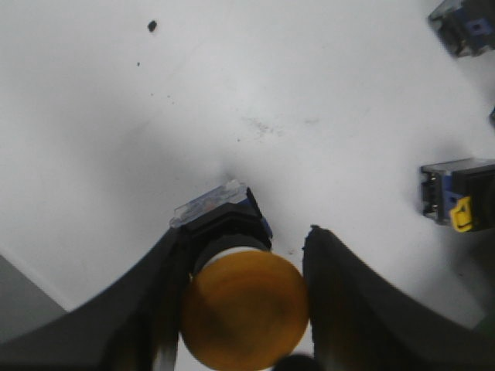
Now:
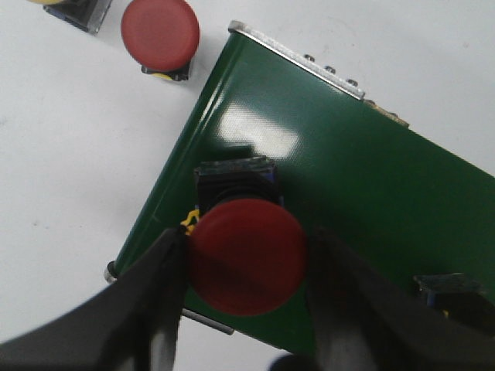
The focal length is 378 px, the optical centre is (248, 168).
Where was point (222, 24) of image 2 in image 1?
out of view
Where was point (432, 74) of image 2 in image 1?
out of view
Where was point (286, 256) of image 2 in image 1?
moved
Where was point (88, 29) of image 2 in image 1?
[471, 55]
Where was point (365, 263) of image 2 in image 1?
on the gripper
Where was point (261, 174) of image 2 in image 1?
moved
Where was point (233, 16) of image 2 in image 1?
out of view
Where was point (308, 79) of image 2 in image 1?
out of view
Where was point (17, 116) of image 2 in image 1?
[331, 121]
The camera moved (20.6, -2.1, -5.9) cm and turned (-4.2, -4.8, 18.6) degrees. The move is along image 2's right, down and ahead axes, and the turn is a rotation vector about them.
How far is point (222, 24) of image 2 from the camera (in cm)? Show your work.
In image 1: out of view, so can't triangulate
Estimated depth ≈ 26.4 cm
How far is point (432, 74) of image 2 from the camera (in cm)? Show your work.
In image 1: out of view, so can't triangulate
Estimated depth ≈ 28.5 cm
